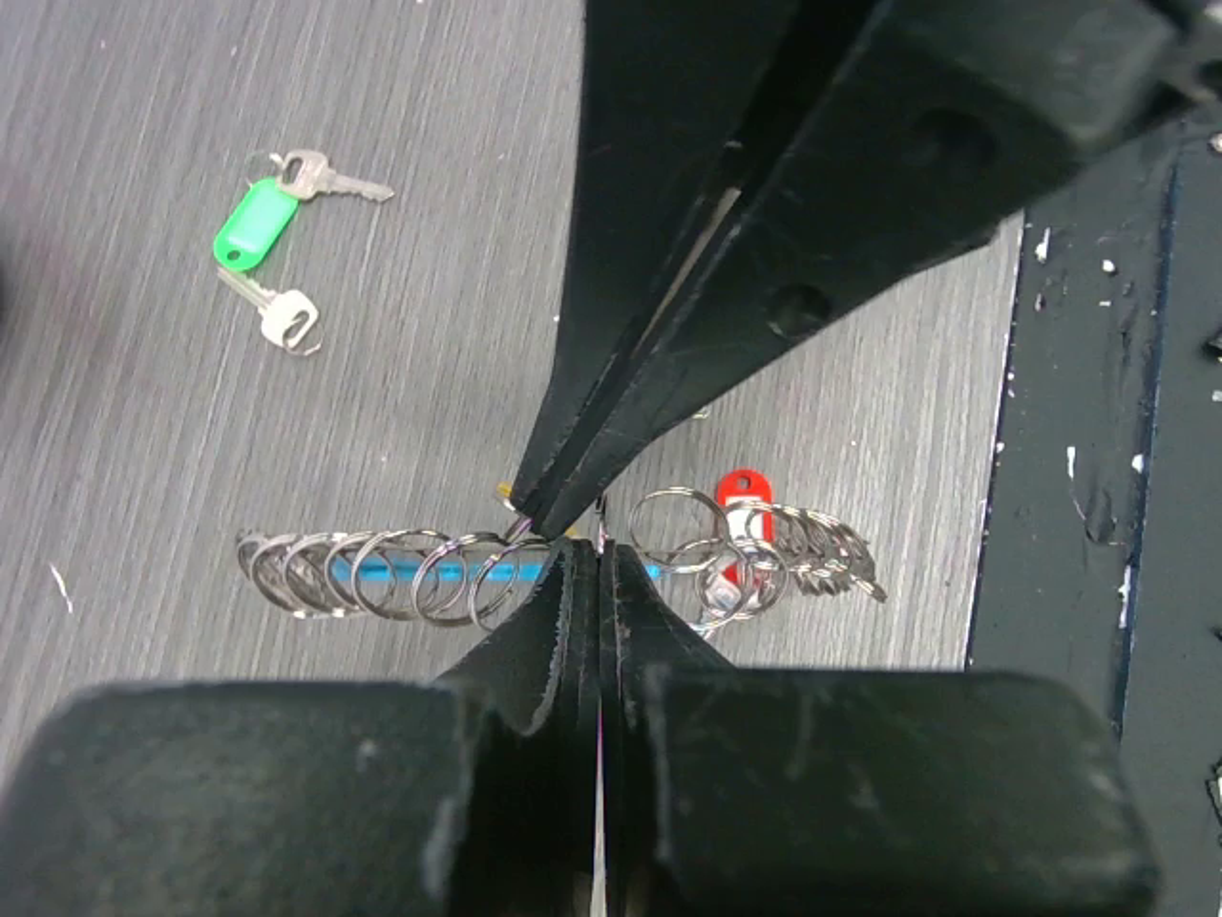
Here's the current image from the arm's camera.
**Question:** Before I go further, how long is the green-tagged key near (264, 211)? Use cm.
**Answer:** I'd say 4.2 centimeters.

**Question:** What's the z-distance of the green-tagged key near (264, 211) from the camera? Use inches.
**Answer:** Depth: 13.1 inches.

